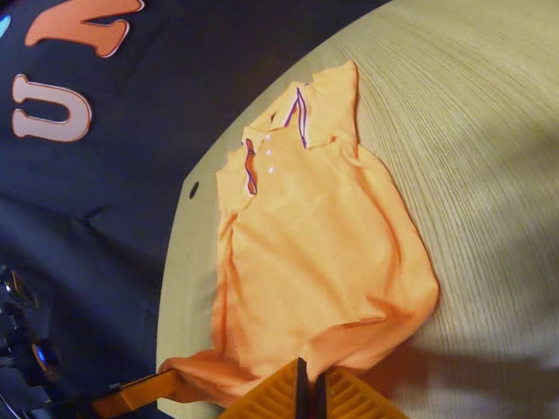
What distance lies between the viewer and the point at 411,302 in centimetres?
16.6

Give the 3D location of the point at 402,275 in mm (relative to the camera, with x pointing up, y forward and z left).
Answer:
(-51, 183, -87)

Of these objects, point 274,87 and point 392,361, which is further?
point 274,87

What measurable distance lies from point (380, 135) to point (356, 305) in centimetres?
18.8

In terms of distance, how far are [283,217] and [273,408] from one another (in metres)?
0.253

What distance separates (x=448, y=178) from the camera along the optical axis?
18.9 centimetres

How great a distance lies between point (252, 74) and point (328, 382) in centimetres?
68.1

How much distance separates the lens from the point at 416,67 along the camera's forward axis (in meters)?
0.265

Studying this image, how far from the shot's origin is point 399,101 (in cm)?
26.6

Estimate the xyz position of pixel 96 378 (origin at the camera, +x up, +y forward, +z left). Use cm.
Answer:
(-72.5, 78.8, 77.5)

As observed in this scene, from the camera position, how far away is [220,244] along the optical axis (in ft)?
1.391

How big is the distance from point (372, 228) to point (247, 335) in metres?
0.190

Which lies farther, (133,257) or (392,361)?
(133,257)

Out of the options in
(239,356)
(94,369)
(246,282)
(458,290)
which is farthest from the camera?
(94,369)

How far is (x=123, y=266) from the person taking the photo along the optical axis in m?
0.942

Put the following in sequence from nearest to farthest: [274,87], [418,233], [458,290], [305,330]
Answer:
[458,290]
[418,233]
[305,330]
[274,87]

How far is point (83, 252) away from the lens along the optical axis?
853 mm

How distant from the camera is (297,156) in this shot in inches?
14.22

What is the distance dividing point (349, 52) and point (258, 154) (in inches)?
10.09

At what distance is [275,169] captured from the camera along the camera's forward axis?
1.288 ft

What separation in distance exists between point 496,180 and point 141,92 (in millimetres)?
728

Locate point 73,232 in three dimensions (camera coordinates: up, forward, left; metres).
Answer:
(-0.061, 0.840, 0.748)

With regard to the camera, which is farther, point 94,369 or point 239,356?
point 94,369
